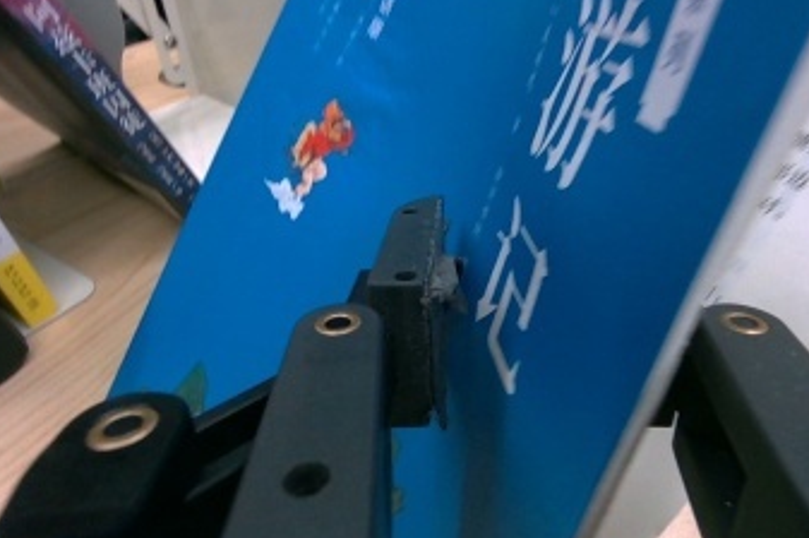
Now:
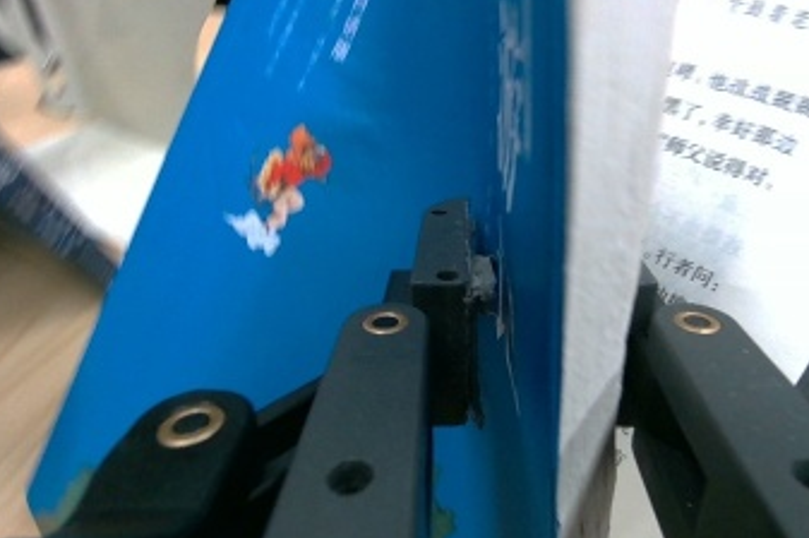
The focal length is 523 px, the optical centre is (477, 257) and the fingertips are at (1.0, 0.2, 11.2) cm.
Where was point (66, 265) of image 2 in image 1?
[178, 204]
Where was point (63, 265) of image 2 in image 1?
[176, 203]
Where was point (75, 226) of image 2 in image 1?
[188, 170]
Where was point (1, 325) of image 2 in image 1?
[126, 257]
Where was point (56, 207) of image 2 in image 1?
[173, 153]
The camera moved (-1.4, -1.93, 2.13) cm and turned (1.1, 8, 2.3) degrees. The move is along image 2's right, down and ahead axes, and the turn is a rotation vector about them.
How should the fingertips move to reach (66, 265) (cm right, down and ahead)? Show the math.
In image 1: (178, 204)
Lens distortion: small
With the camera's turn undone = (178, 204) rotated by (-1.1, -8, -2.3) degrees = (71, 224)
Shift in y = 224 - 265 = -41 px
Pixels from centre = 224 - 257 = -33 px
Depth = (focal length × move down - pixels from centre × move ahead) / shift = (523 × (-1.93) - (-33) × 2.13) / (-41) = (-1009.39 - (-70.29)) / (-41) = -939.1 / (-41) = 22.9 cm
Right of the camera ≈ -18.3 cm
Down from the camera ≈ 0.4 cm
From the fingertips = (right, down, depth) - fingertips = (-18.3, 0.4, 22.9) - (1.0, 0.2, 11.2) = (-19.3, 0.2, 11.7) cm
Between the fingers? no
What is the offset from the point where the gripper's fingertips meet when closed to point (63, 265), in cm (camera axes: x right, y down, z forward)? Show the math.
In image 1: (176, 203)
Lens distortion: small
With the camera's turn undone = (176, 203) rotated by (-1.1, -8, -2.3) degrees = (68, 223)
Shift in y = 223 - 265 = -42 px
Pixels from centre = 223 - 257 = -34 px
Depth = (focal length × move down - pixels from centre × move ahead) / shift = (523 × (-1.93) - (-34) × 2.13) / (-42) = (-1009.39 - (-72.42)) / (-42) = -936.97 / (-42) = 22.3 cm
Right of the camera ≈ -17.9 cm
Down from the camera ≈ 0.3 cm
From the fingertips = (right, down, depth) - fingertips = (-17.9, 0.3, 22.3) - (1.0, 0.2, 11.2) = (-18.9, 0.1, 11.1) cm
Between the fingers? no
